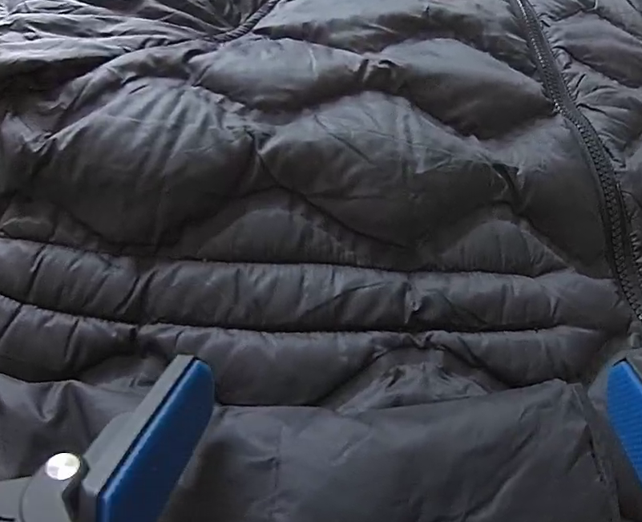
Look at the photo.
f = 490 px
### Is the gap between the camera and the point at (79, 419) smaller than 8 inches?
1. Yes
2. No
1

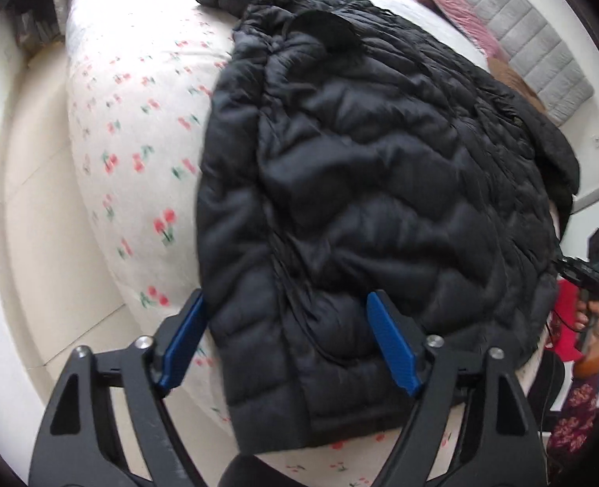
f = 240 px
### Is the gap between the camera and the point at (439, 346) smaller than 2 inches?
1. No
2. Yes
1

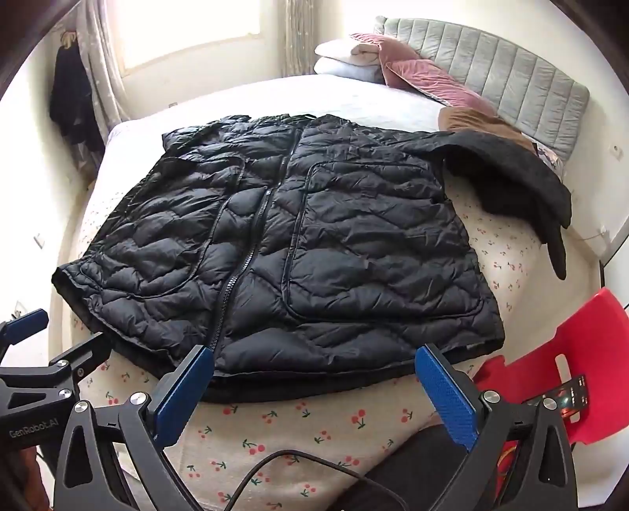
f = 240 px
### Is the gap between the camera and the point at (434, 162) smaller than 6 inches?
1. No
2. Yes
1

